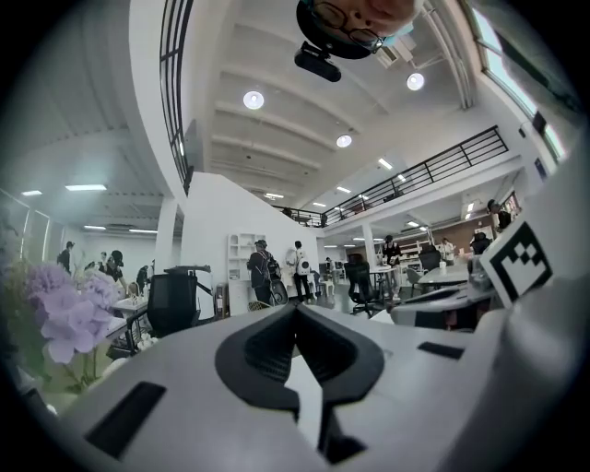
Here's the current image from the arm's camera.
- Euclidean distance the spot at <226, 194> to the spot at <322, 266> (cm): 782
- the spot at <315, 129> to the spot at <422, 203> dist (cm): 567
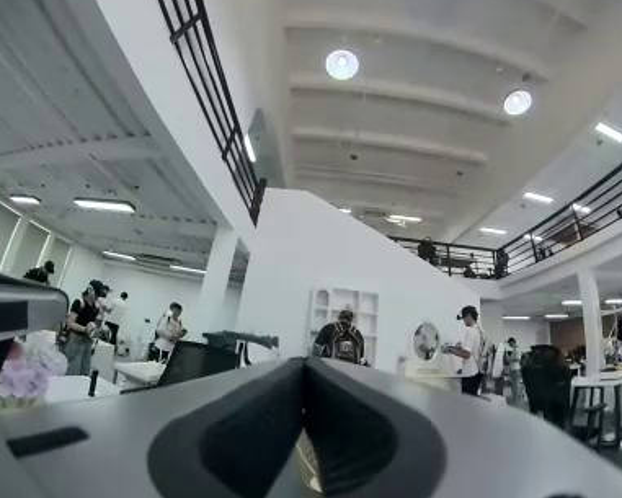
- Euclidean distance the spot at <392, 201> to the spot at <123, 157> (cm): 977
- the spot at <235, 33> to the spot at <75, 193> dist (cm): 403
